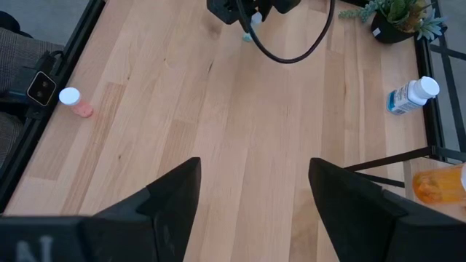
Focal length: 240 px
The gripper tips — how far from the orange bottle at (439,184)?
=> about 0.279 m
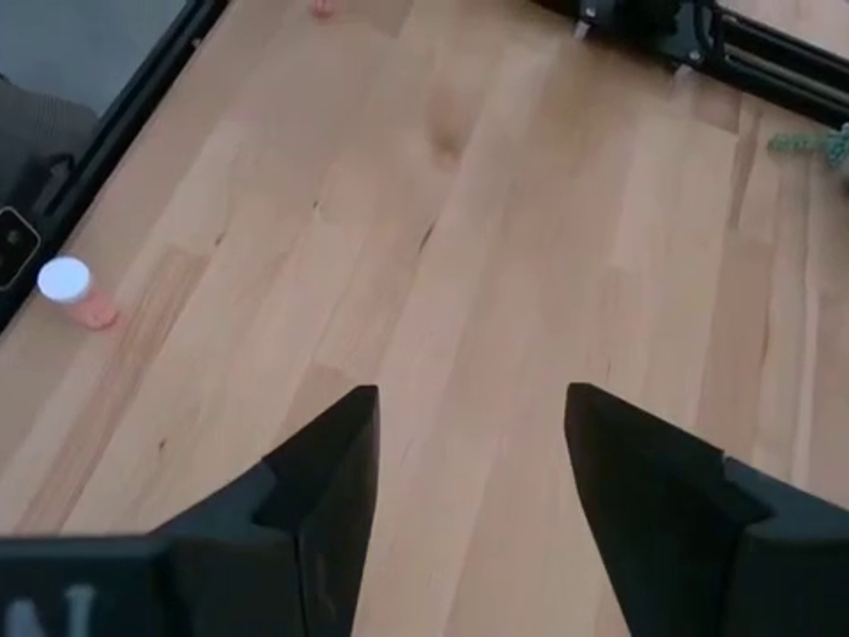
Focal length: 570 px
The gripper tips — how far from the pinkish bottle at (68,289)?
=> about 0.308 m
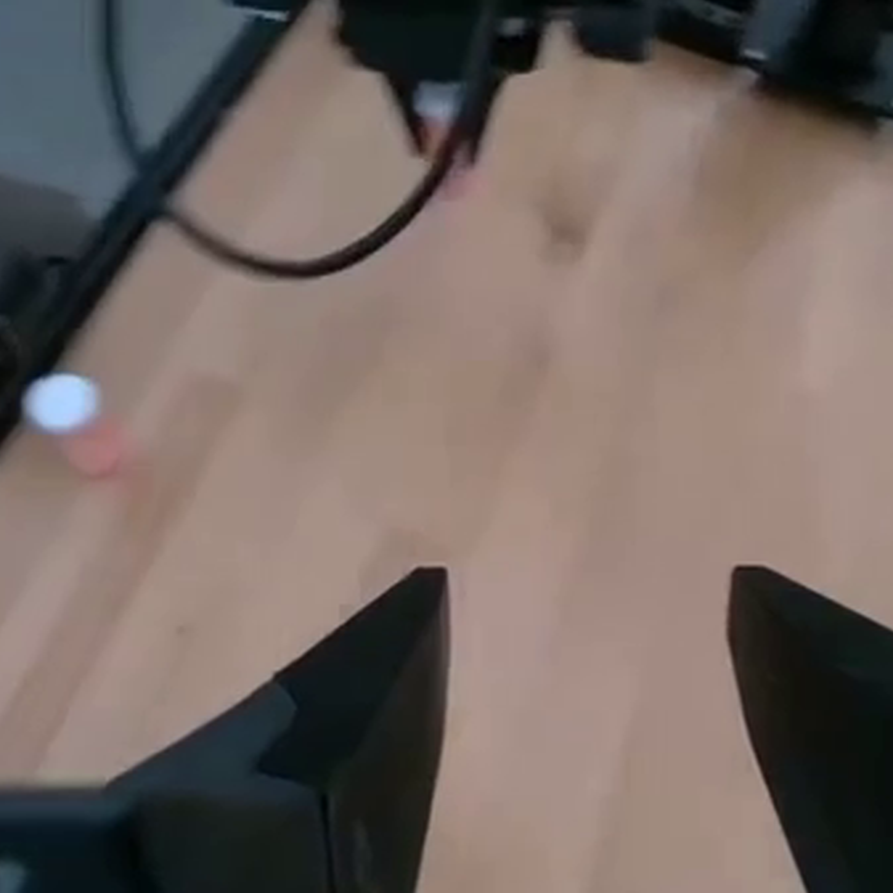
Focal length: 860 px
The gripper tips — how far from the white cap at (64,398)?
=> about 0.333 m
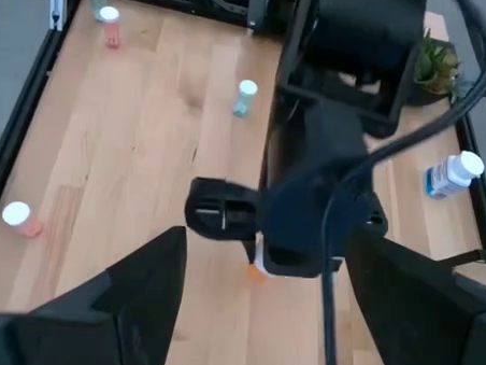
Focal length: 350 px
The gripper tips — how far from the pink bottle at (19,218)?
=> about 0.360 m
